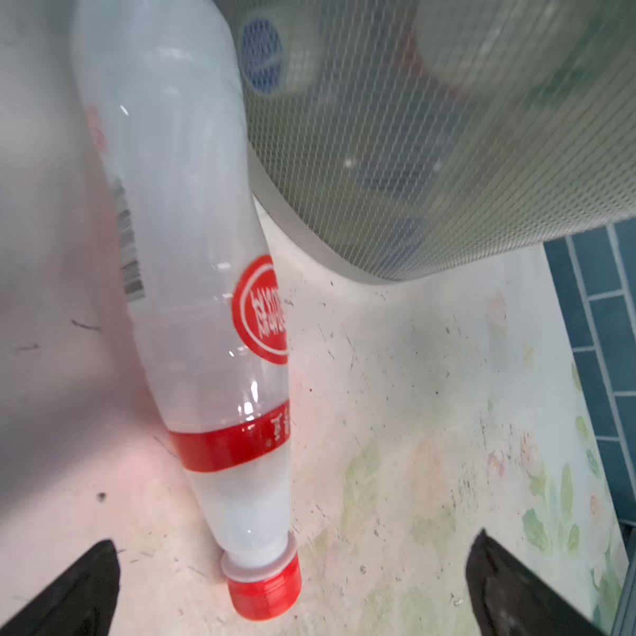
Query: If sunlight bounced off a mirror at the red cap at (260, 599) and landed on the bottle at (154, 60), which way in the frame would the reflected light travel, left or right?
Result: left
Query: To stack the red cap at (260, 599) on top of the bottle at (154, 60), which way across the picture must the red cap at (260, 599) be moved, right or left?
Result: left
